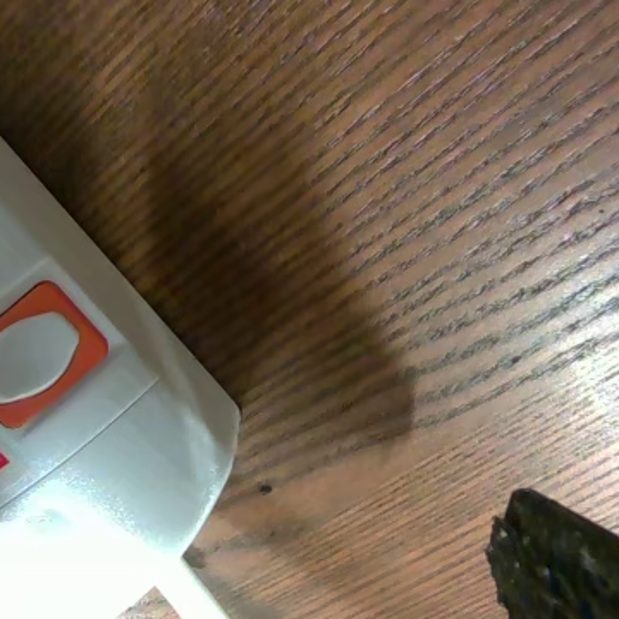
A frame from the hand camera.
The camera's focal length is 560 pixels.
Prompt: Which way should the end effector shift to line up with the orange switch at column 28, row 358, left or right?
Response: left

